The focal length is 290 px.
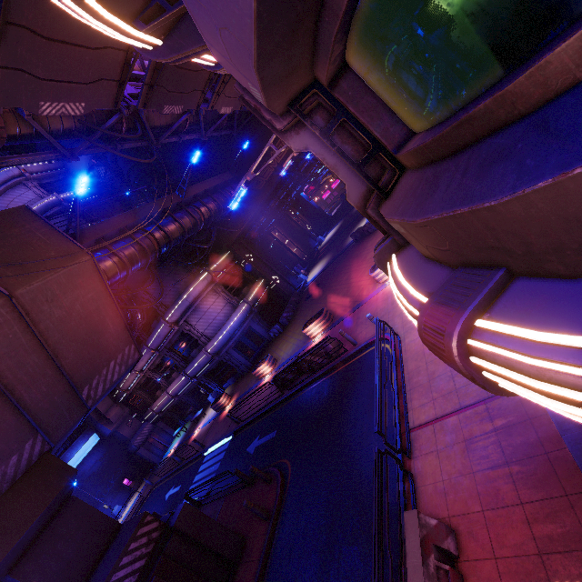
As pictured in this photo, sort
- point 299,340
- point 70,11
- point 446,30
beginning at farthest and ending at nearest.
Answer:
point 299,340 > point 70,11 > point 446,30

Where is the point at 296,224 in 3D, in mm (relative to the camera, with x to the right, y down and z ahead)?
(797, -10645, 46344)

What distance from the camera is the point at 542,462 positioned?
5.20 m

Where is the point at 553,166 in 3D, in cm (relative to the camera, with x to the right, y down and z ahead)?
(121, -57, 135)

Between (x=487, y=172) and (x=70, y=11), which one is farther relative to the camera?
(x=70, y=11)

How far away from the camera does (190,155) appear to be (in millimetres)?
27562

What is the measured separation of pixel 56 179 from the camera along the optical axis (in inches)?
1324

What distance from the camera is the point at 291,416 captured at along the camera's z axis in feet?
48.4

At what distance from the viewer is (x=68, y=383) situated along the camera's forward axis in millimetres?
9938

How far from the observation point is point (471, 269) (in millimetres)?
2324

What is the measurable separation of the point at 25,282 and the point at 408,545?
1169 cm

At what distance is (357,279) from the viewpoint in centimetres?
2002

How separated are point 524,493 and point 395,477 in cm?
316

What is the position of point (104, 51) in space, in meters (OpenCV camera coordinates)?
(-4.92, -6.31, 7.66)

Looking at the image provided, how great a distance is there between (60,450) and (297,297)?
30251mm

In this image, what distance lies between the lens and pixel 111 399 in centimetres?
3444

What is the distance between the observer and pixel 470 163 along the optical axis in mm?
1979

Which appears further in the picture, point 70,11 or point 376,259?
point 376,259

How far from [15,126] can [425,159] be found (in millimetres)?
11891

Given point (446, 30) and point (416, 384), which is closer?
point (446, 30)

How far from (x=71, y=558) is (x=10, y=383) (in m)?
5.47

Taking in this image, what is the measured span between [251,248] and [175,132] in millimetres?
17392

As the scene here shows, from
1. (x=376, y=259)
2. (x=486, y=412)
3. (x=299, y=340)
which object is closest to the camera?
(x=376, y=259)
